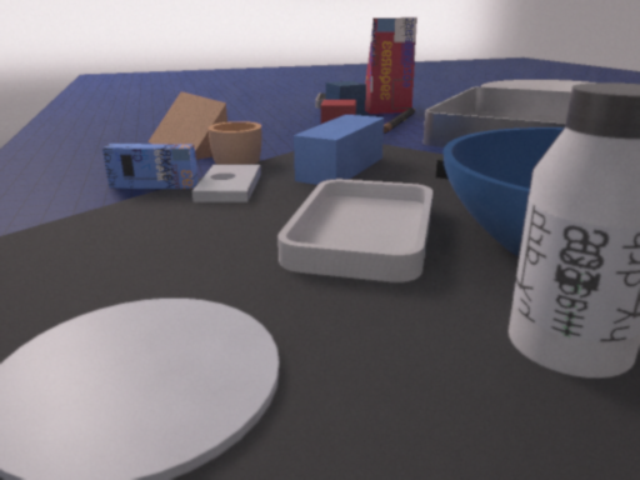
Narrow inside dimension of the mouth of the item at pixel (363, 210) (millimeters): 66 mm
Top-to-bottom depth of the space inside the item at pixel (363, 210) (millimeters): 10 mm
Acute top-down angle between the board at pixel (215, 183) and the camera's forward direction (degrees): 2°
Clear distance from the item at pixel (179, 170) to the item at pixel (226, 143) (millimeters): 46 mm
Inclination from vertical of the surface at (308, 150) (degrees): 0°
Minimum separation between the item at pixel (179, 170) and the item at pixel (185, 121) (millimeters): 70 mm
